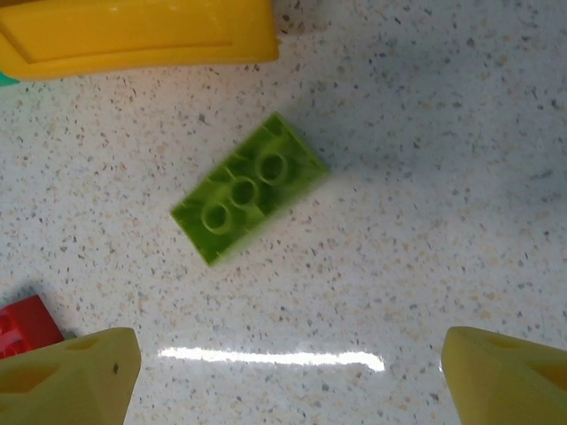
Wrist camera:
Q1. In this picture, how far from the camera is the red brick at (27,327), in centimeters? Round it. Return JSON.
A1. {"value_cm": 19}

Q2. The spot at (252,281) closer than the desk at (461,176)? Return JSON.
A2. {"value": false}

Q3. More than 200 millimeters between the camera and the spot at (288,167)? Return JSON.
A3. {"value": false}

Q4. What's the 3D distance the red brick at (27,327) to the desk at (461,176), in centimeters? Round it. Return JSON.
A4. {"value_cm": 23}

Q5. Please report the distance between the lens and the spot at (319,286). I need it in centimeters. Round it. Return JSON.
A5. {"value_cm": 16}

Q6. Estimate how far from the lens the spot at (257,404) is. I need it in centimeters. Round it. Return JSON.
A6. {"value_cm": 18}

